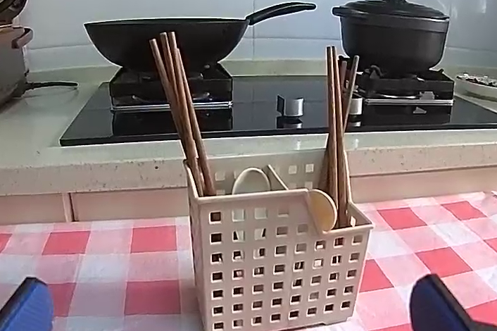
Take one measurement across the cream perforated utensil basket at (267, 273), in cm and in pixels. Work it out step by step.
True span ≈ 14.8 cm
Edge pixels: (192, 252), (369, 236)
Span in pixels = sqrt((369 - 192)^2 + (252 - 236)^2) = 178 px
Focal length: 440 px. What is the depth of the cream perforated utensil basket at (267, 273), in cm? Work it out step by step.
Depth = focal length * true span / span in pixels = 440 * 14.8 / 178 = 36.6 cm
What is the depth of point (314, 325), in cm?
38.4
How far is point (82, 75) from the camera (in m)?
1.045
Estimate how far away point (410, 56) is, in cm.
77.7
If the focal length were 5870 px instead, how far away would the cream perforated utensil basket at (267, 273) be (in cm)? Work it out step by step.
Depth = focal length * true span / span in pixels = 5870 * 14.8 / 178 = 488.1 cm
